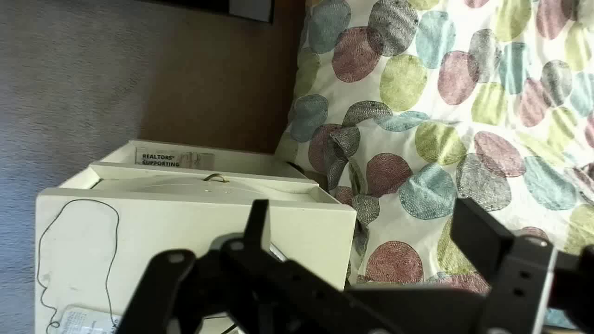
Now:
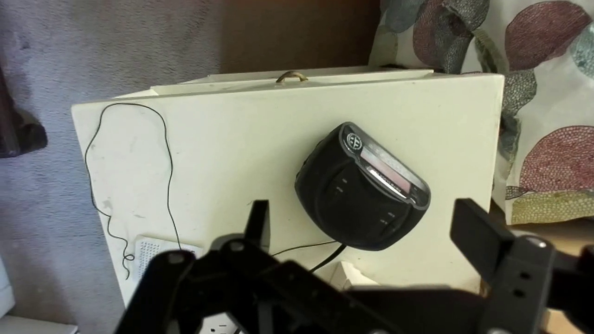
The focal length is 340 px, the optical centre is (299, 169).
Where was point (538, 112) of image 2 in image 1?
[378, 228]
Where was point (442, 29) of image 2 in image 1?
[329, 150]
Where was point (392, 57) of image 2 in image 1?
[292, 158]
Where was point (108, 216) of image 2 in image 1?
[45, 287]
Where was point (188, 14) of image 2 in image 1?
[118, 79]
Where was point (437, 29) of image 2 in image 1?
[326, 148]
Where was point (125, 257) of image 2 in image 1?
[50, 324]
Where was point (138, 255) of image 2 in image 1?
[63, 322]
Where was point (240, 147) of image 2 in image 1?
[175, 240]
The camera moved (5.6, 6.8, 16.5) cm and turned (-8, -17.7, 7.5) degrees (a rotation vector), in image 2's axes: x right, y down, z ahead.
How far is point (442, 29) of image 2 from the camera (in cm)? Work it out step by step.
Same point in image 1: (329, 150)
Lens distortion: small
Corrected for the turn = (329, 150) rotated by (8, 17.7, -7.5) degrees = (437, 86)
Disparity in y = 86 - 29 = 57 px
Pixels from centre = 86 - 169 = -83 px
Depth = (focal length · move down - pixels from centre · move ahead) / disparity = (340 · 6.8 - (-83) · 16.5) / 57 = (2312 - (-1369.5)) / 57 = 3681.5 / 57 = 64.6 cm
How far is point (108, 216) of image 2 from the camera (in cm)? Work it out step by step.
Same point in image 1: (45, 287)
Lens distortion: small
Corrected for the turn = (45, 287) rotated by (8, 17.7, -7.5) degrees = (198, 243)
Disparity in x = 198 - 108 = 90 px
Pixels from centre = 198 - 299 = -101 px
Depth = (focal length · move right - pixels from centre · move ahead) / disparity = (340 · 5.6 - (-101) · 16.5) / 90 = (1904 - (-1666.5)) / 90 = 3570.5 / 90 = 39.7 cm
